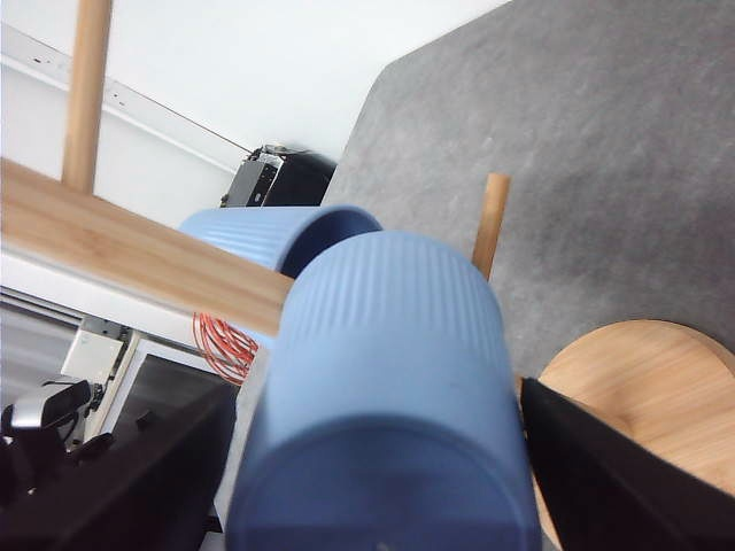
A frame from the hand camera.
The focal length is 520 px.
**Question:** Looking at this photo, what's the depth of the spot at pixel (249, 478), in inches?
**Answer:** 3.6 in

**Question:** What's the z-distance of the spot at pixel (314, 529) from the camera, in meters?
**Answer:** 0.091 m

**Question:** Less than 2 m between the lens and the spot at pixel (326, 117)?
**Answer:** yes

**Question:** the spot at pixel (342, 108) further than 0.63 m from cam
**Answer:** yes

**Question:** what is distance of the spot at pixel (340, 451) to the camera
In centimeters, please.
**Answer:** 8.9 cm

